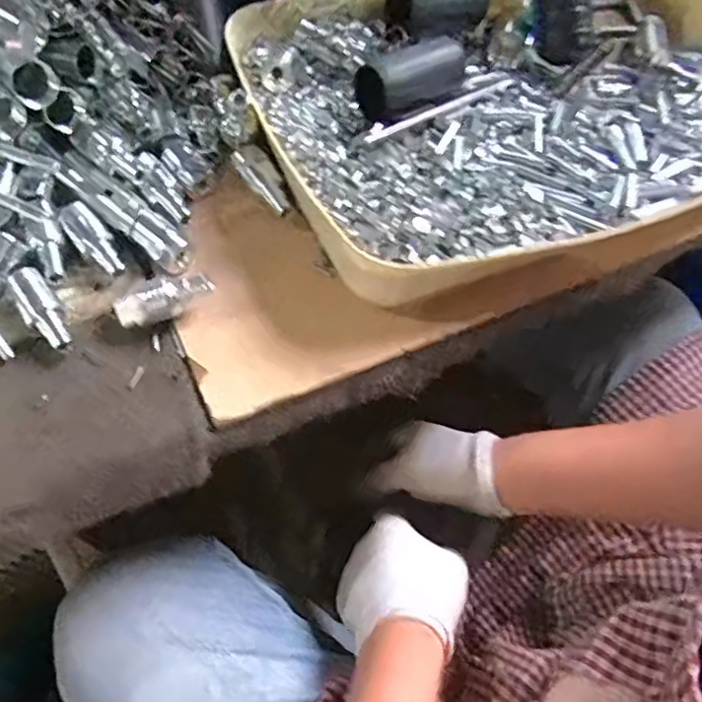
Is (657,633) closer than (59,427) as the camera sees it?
Yes

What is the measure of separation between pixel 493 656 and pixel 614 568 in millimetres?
118

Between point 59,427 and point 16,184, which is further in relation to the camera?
point 16,184

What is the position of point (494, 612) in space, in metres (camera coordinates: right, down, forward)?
(0.115, 0.213, 0.495)

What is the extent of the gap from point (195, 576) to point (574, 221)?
0.34m

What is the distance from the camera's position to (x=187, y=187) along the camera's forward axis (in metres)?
0.37

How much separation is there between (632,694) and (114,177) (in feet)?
1.23

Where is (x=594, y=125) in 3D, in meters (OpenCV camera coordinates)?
(0.144, -0.134, 0.380)

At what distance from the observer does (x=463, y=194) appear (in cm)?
34.4

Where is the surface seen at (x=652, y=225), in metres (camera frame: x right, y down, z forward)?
(0.163, -0.068, 0.346)

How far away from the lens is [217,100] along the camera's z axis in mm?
388

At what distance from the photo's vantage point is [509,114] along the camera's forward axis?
1.248 ft

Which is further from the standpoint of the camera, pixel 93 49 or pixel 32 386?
pixel 93 49

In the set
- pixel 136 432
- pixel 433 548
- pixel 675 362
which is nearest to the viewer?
pixel 136 432

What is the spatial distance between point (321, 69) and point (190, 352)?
0.658ft

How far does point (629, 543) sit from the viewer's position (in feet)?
1.48

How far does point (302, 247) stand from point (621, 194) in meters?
0.18

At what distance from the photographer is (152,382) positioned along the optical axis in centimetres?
32.7

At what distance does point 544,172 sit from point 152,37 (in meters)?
0.24

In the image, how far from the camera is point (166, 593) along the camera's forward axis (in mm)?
409

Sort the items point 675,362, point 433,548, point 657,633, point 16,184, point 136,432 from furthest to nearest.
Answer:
point 675,362 → point 433,548 → point 16,184 → point 136,432 → point 657,633

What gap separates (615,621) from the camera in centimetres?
29.6

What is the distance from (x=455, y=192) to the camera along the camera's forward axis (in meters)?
0.34
